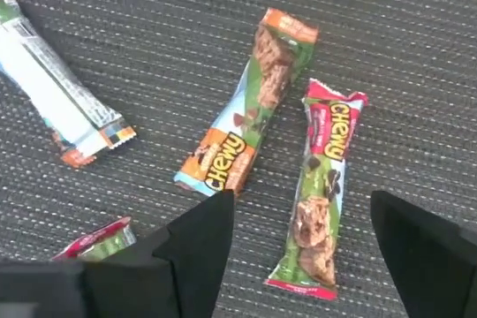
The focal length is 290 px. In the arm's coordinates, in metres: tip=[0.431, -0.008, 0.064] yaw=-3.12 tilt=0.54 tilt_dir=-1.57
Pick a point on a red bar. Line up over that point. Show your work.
Red bar: pixel (318, 199)
Going straight down, the gripper lands at: (297, 208)
Offset right in the image ≈ 0.011 m
Offset up in the image ≈ 0.005 m
Image right, in the arm's axes = (cos(yaw), sin(yaw)) = (cos(-3.12), sin(-3.12)) = (-1.000, -0.022)
Image up, in the arm's axes = (-sin(yaw), cos(yaw)) = (0.022, -1.000)
Move = offset right · image right + offset up · image up = 0.011 · (-1.000, -0.022) + 0.005 · (0.022, -1.000) = (-0.011, -0.005) m
Target = tip + move = (0.431, -0.008) + (-0.011, -0.005) = (0.420, -0.013) m
Length of the move = √((-0.011)² + (-0.005)²) = 0.012 m
Already lined up (within 0.02 m)? 0.012 < 0.02, so yes
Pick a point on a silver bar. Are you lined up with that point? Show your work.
Silver bar: pixel (52, 84)
Going straight down, the gripper lands at: (297, 208)
Offset right in the image ≈ -0.136 m
Offset up in the image ≈ 0.067 m
Image right, in the arm's axes = (cos(yaw), sin(yaw)) = (cos(-3.12), sin(-3.12)) = (-1.000, -0.022)
Image up, in the arm's axes = (-sin(yaw), cos(yaw)) = (0.022, -1.000)
Move = offset right · image right + offset up · image up = -0.136 · (-1.000, -0.022) + 0.067 · (0.022, -1.000) = (0.137, -0.064) m
Target = tip + move = (0.431, -0.008) + (0.137, -0.064) = (0.568, -0.072) m
Length of the move = √(0.137² + (-0.064)²) = 0.151 m
Lined up (within 0.02 m)? 0.151 ≥ 0.02, so no
